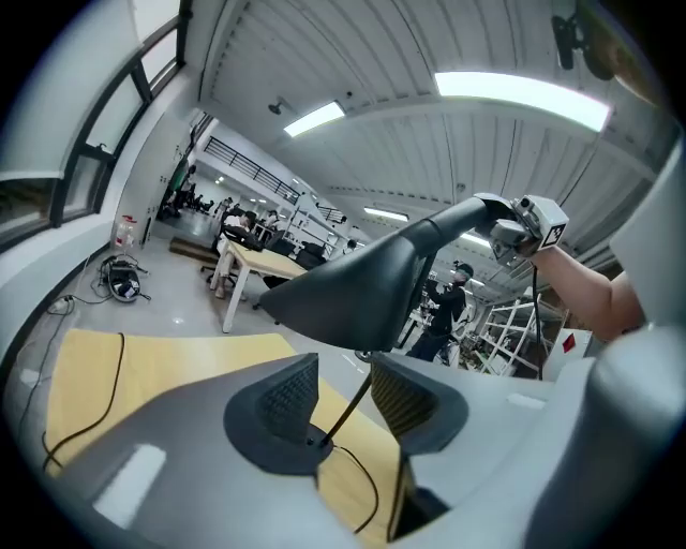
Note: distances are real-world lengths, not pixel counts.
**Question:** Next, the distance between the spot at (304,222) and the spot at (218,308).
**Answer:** About 9.8 ft

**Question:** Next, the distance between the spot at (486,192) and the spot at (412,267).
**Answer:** About 9.3 ft

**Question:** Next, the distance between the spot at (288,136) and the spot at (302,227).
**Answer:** About 7.0 ft

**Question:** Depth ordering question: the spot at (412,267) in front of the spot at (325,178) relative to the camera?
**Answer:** Yes

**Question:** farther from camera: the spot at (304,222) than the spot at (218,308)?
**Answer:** Yes

